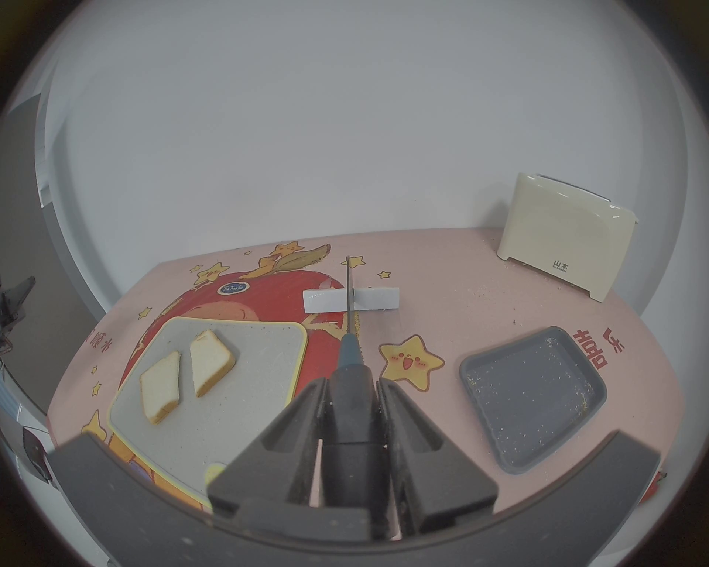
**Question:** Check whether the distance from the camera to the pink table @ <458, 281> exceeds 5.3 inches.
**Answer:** Yep

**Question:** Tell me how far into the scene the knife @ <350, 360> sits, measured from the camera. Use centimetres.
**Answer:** 8.2 centimetres

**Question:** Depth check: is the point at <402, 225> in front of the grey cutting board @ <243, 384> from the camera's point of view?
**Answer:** Nope

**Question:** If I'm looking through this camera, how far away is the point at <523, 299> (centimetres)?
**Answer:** 21.3 centimetres

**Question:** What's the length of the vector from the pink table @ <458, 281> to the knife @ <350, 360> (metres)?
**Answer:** 0.243 metres

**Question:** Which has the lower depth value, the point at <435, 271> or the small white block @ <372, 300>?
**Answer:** The small white block @ <372, 300>

